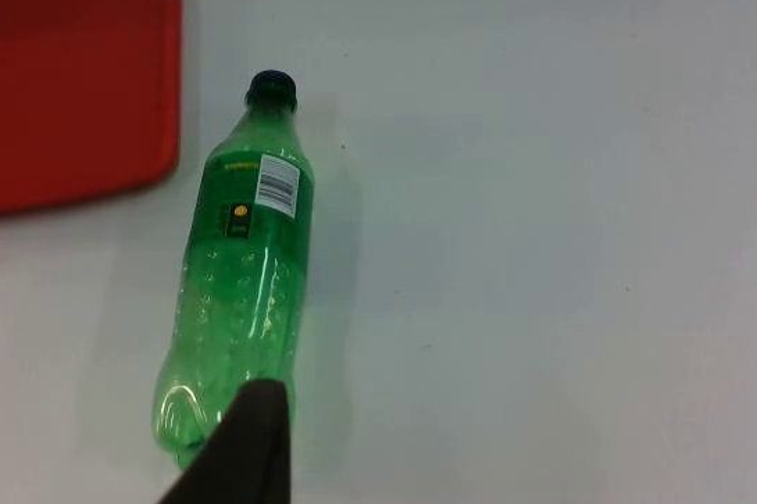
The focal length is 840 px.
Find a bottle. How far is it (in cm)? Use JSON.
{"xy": [239, 306], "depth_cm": 38.7}
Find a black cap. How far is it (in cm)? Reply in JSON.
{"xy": [270, 84], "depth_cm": 50.7}
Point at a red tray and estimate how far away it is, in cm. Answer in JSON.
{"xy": [36, 97], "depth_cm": 55.2}
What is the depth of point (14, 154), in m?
0.520
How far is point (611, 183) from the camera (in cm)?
51.2
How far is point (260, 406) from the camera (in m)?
0.105
